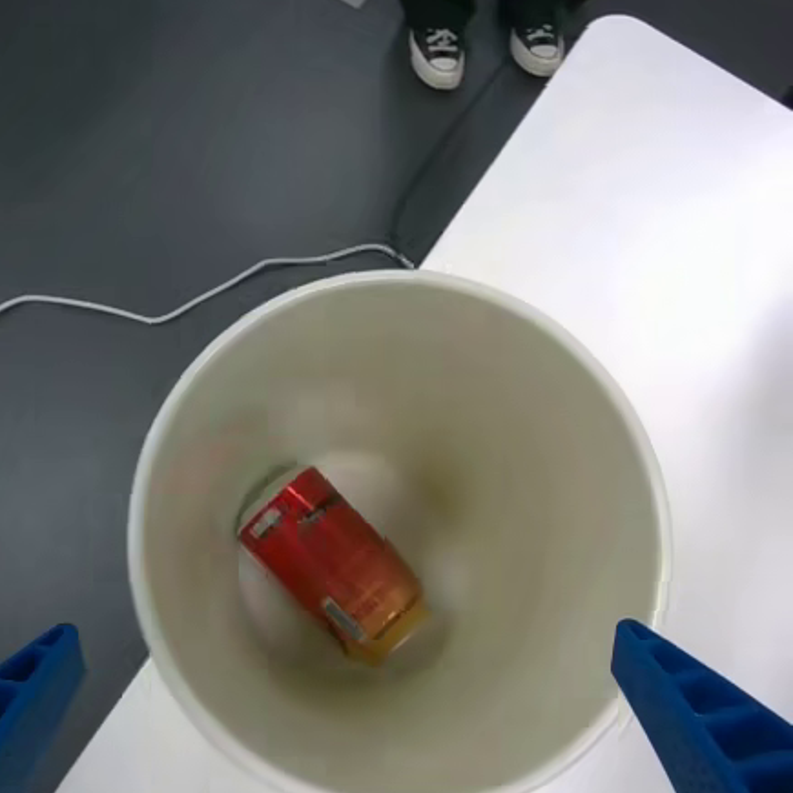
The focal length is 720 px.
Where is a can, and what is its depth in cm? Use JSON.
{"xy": [329, 558], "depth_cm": 47.1}
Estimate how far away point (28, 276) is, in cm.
135.1
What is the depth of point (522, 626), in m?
0.380
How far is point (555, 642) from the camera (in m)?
0.334
